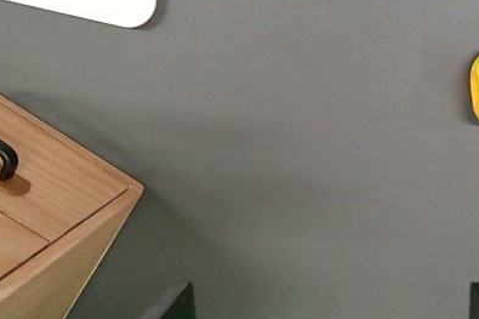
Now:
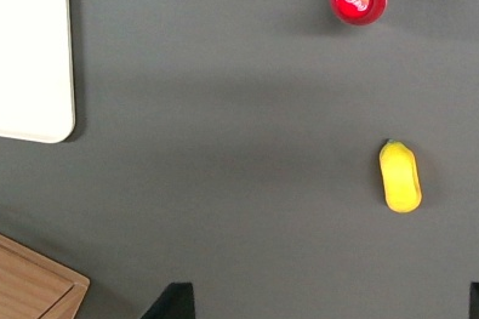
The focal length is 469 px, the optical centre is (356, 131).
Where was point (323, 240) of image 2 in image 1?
[399, 157]
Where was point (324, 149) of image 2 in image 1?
[415, 57]
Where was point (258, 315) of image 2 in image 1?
[319, 238]
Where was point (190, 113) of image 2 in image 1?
[280, 7]
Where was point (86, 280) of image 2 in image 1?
[140, 186]
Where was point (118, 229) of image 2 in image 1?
[183, 131]
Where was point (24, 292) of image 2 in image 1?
[83, 184]
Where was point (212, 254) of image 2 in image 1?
[280, 165]
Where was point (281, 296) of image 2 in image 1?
[347, 217]
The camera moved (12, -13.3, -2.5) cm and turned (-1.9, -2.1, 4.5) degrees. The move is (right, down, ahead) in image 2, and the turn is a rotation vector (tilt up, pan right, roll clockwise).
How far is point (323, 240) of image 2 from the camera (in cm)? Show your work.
Match in image 1: (399, 157)
Lens distortion: small
Without the rotation = (399, 157) rotated by (1.9, 2.1, -4.5) degrees = (418, 137)
Parallax in y = 137 - 240 = -103 px
Pixels from centre = 137 - 131 = 6 px
Depth = (focal length * move down - pixels from centre * move ahead) / parallax = (469 * (-13.3) - 6 * (-2.5)) / (-103) = (-6237.7 - (-15)) / (-103) = -6222.7 / (-103) = 60.4 cm
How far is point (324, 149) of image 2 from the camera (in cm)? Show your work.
Match in image 1: (415, 57)
Lens distortion: small
Without the rotation = (415, 57) rotated by (1.9, 2.1, -4.5) degrees = (426, 35)
Parallax in y = 35 - 149 = -114 px
Pixels from centre = 35 - 131 = -96 px
Depth = (focal length * move down - pixels from centre * move ahead) / parallax = (469 * (-13.3) - (-96) * (-2.5)) / (-114) = (-6237.7 - 240) / (-114) = -6477.7 / (-114) = 56.8 cm
